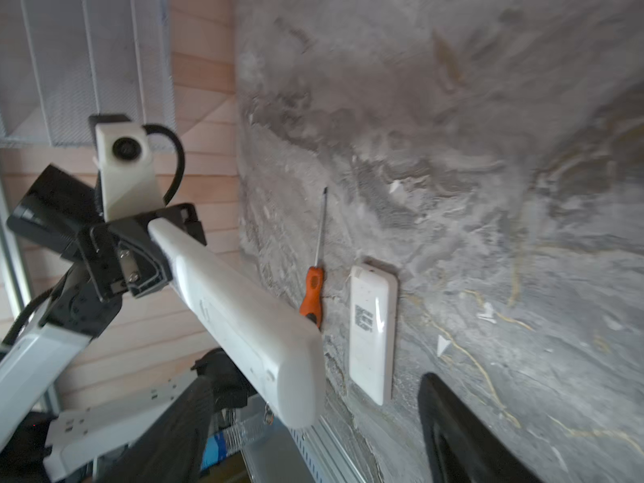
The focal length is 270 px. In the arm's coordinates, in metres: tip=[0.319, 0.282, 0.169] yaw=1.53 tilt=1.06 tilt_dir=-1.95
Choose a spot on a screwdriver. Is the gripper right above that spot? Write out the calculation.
Screwdriver: pixel (314, 279)
Going straight down, the gripper lands at: (513, 298)
Gap right in the image ≈ -0.217 m
Gap up in the image ≈ -0.046 m, ignoring height (the point only appears above the landing spot because of the viewpoint)
Image right, in the arm's axes = (cos(yaw), sin(yaw)) = (cos(1.53), sin(1.53)) = (0.041, 0.999)
Image up, in the arm's axes = (-sin(yaw), cos(yaw)) = (-0.999, 0.041)
Move = gap right * image right + gap up * image up = -0.217 * (0.041, 0.999) + (-0.046) * (-0.999, 0.041) = (0.037, -0.219) m
New position = tip + move = (0.319, 0.282) + (0.037, -0.219) = (0.356, 0.063) m
Distance to move = sqrt(0.037^2 + (-0.219)^2) = 0.222 m
Lined up (within 0.02 m)? 0.222 >= 0.02, so no
